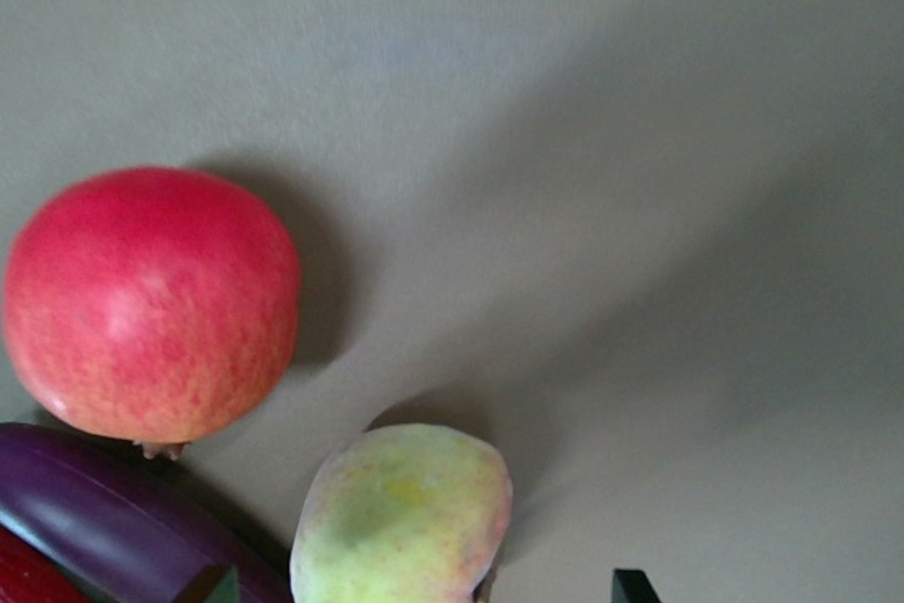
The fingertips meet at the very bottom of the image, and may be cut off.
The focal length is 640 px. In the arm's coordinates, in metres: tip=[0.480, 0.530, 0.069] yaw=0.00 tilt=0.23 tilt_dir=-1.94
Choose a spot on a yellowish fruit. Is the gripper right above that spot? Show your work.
Yellowish fruit: at (402, 548)
Spot straight below the gripper: (440, 541)
Gap right in the picture ≈ -0.010 m
Gap up in the picture ≈ -0.001 m
Picture right, in the arm's axes = (cos(yaw), sin(yaw)) = (cos(0.00), sin(0.00)) = (1.000, 0.000)
Picture up, in the arm's axes = (-sin(yaw), cos(yaw)) = (0.000, 1.000)
Move = gap right · picture right + gap up · picture up = -0.010 · (1.000, 0.000) + (-0.001) · (0.000, 1.000) = (-0.010, -0.001) m
Target = tip + move = (0.480, 0.530) + (-0.010, -0.001) = (0.470, 0.529) m
Distance to move = √((-0.010)² + (-0.001)²) = 0.010 m
Lined up (within 0.02 m)? 0.010 < 0.02, so yes
